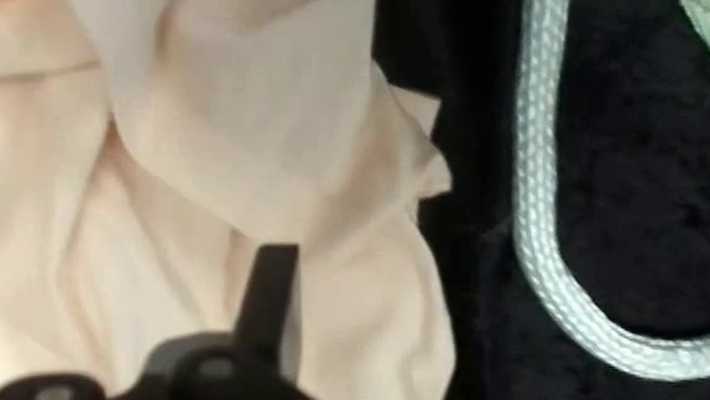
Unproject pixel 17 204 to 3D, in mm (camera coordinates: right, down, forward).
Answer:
(-86, 1, 235)

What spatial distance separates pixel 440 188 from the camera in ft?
0.884

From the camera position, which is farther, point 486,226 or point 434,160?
point 486,226

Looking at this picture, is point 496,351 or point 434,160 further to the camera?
point 496,351

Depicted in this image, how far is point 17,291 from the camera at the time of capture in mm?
245

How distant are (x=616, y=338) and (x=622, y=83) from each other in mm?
87

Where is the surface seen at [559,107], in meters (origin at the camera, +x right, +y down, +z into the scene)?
(0.066, -0.030, 0.290)

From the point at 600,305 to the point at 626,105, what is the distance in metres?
0.070

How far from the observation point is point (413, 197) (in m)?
0.272

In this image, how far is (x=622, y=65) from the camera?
28.9 centimetres

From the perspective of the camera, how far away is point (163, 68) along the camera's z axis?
0.228 m

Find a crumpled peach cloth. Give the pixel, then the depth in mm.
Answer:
[186, 10], 226 mm

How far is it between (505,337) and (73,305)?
0.144 meters

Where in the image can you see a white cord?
[541, 61]

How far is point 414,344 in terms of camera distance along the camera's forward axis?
29.0 centimetres

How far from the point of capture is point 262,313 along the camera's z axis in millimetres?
131

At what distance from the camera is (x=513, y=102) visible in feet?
0.938

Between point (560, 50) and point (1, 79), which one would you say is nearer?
point (1, 79)
